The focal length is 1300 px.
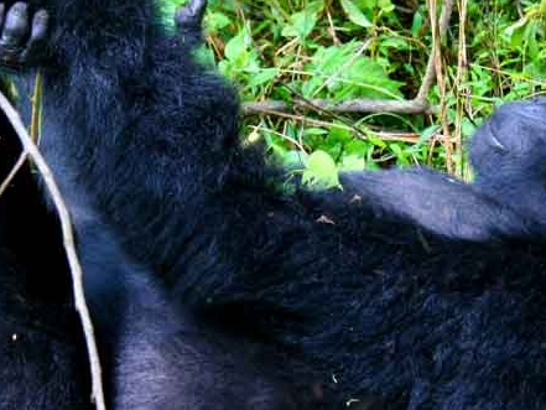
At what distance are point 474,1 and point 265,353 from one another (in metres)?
2.30

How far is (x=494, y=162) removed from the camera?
3.39m

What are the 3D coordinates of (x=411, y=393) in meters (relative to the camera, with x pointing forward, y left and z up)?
(2.70, -0.29, -0.39)

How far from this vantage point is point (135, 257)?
2.69 metres

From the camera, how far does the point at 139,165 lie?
2597 mm

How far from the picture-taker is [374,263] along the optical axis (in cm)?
270

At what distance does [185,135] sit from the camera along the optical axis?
2597 millimetres

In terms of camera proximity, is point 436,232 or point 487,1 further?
point 487,1

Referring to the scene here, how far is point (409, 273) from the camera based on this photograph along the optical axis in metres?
2.71

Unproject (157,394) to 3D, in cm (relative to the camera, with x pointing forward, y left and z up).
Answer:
(275, 24, -40)

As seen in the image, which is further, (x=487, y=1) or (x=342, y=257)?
(x=487, y=1)

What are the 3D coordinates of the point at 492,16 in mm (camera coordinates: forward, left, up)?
(4475, -759, 652)

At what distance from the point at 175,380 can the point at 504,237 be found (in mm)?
811

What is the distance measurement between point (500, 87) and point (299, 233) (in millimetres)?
1825

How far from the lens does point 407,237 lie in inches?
109

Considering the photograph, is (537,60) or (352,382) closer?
(352,382)

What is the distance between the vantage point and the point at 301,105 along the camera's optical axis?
13.8ft

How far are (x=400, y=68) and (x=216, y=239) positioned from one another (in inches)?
84.1

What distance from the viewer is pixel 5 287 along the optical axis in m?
2.72

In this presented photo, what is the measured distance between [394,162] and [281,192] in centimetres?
160

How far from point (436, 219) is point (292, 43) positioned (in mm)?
1370
